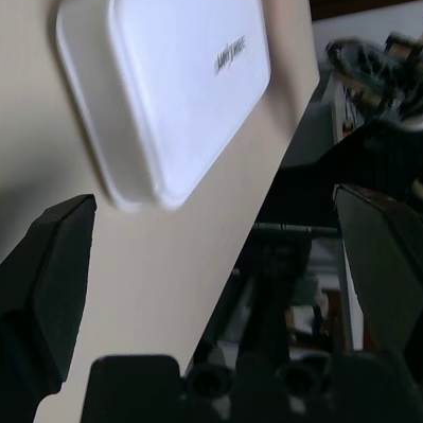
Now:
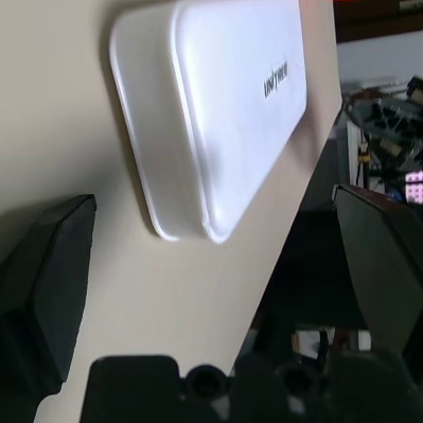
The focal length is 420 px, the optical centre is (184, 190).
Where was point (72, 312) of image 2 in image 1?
on the gripper
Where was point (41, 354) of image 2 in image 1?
on the gripper
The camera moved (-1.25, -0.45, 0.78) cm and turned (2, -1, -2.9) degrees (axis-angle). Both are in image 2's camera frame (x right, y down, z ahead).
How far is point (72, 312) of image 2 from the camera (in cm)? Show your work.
Match in image 1: it moves with the camera, so can't triangulate
Estimated depth ~ 9.9 cm
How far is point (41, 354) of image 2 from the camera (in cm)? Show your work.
Match in image 1: it moves with the camera, so can't triangulate
Estimated depth ~ 8.5 cm
